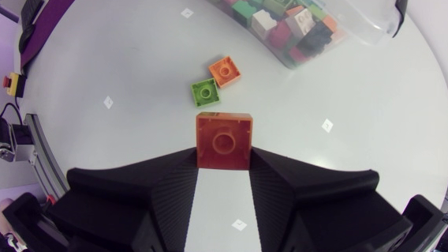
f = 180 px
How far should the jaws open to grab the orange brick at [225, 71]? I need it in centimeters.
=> That'd be about 3.3 centimeters.
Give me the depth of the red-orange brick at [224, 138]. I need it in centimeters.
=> About 10.2 centimeters from the camera.
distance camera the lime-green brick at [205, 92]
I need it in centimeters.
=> It's about 23.4 centimeters away.
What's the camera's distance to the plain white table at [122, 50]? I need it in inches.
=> It's about 10.5 inches away.
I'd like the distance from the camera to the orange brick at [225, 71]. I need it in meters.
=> The orange brick at [225, 71] sits about 0.236 meters away.
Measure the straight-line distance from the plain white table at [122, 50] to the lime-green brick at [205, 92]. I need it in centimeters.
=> That's roughly 17.4 centimeters.
